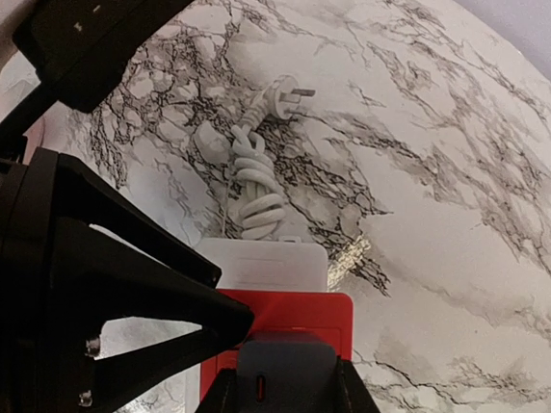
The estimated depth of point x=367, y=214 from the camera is 22.8 centimeters.
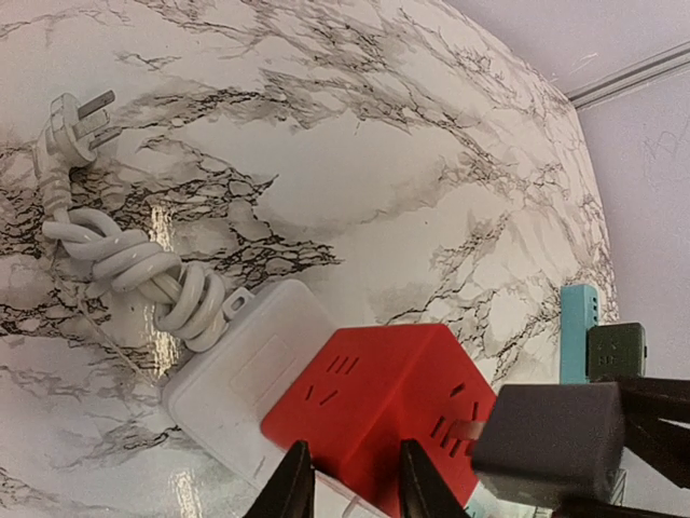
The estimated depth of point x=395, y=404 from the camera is 9.7 centimeters.
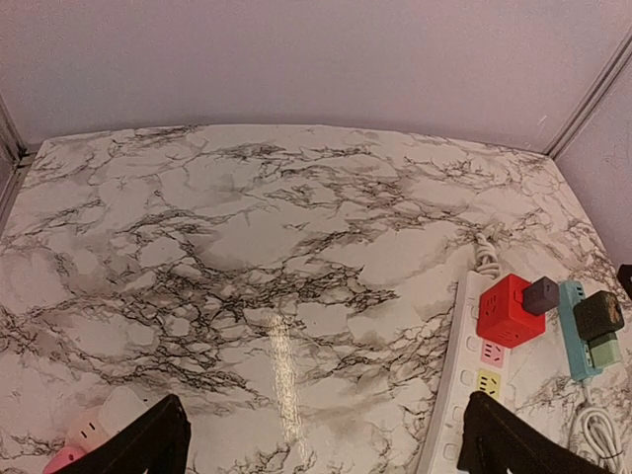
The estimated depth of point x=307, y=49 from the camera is 44.4 centimeters.
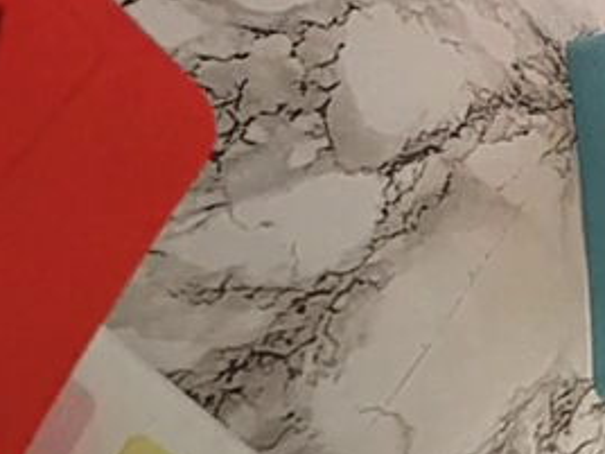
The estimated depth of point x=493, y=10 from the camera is 28.6 centimeters.
